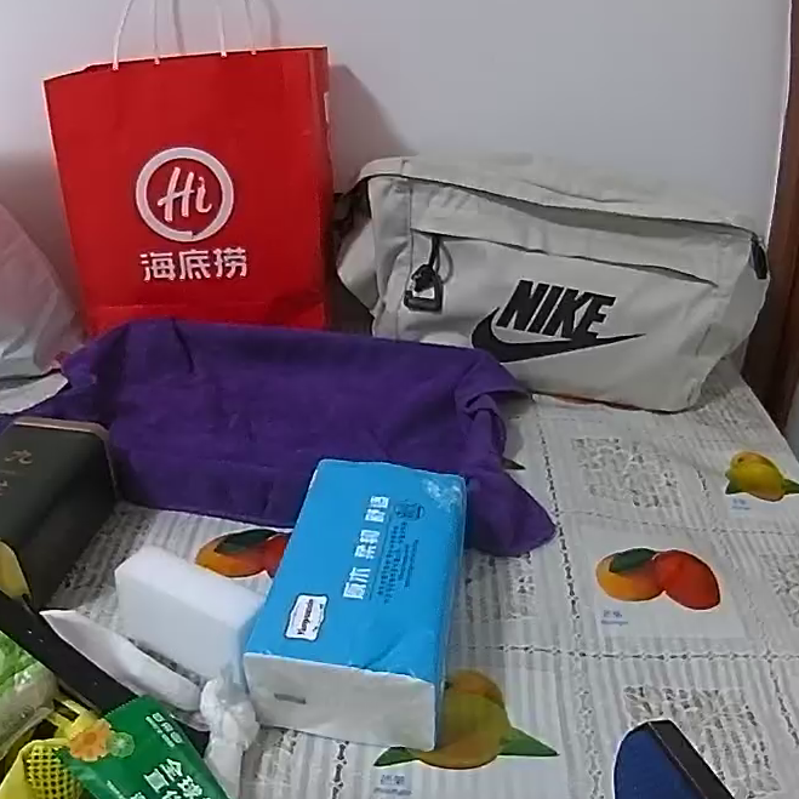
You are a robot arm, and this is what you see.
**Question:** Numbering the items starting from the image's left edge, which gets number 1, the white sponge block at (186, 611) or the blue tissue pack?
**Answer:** The white sponge block.

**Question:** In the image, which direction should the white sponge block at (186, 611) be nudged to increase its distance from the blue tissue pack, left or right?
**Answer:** Left.

